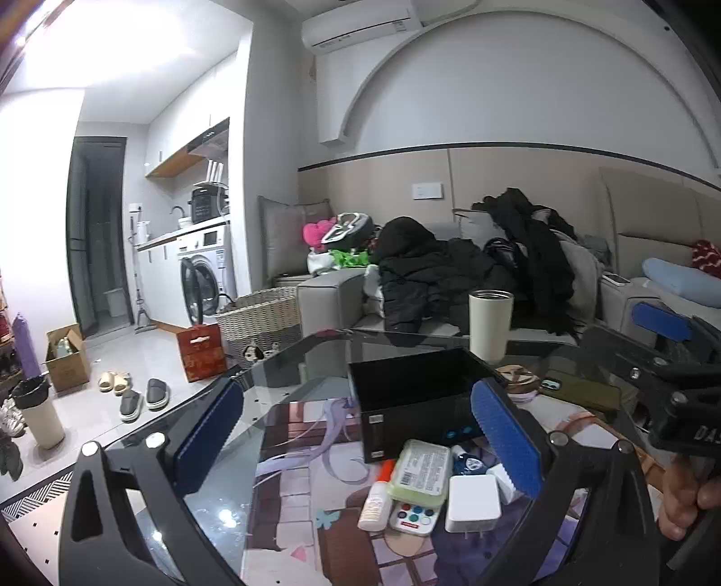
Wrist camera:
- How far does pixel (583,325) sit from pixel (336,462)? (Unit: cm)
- It's about 94.6 centimeters.
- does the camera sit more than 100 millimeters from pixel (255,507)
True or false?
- true
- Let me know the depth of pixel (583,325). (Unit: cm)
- I'd estimate 73.8 centimeters.
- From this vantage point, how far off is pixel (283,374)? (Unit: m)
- It's 0.509 meters away.
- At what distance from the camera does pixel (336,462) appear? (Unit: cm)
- Approximately 27.3 centimeters.
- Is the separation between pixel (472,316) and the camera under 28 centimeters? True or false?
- false
